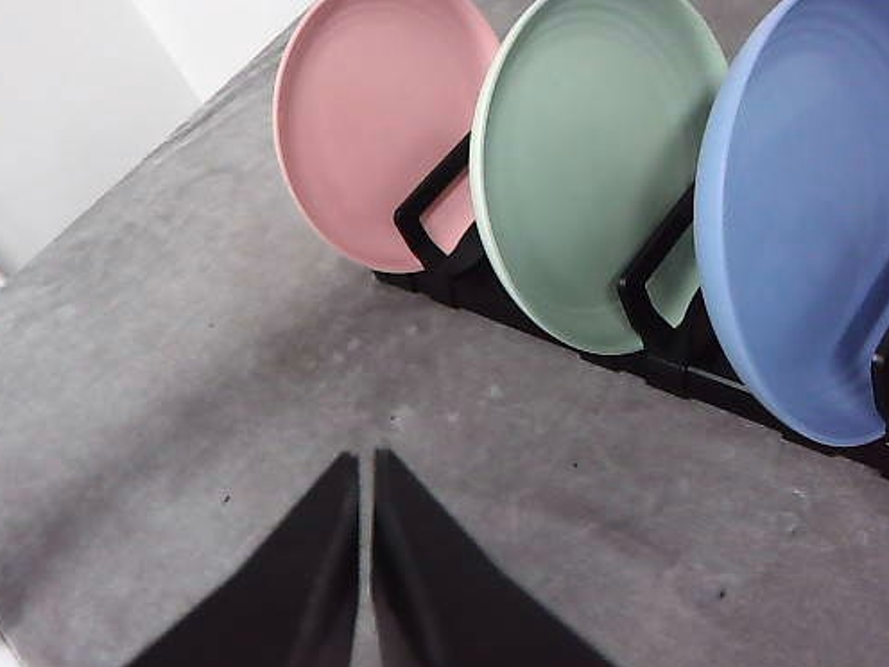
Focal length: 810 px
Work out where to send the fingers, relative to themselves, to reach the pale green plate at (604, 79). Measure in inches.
5.1 to the right / 0.7 up / 13.2 forward
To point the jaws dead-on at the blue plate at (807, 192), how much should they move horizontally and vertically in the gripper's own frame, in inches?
8.0 to the right / 0.9 down
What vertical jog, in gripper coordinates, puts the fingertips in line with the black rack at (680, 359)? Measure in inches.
4.7 down
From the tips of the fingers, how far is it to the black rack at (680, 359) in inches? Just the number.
13.6
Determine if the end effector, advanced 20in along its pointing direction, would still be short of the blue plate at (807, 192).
No
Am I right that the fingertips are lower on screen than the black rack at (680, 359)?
Yes
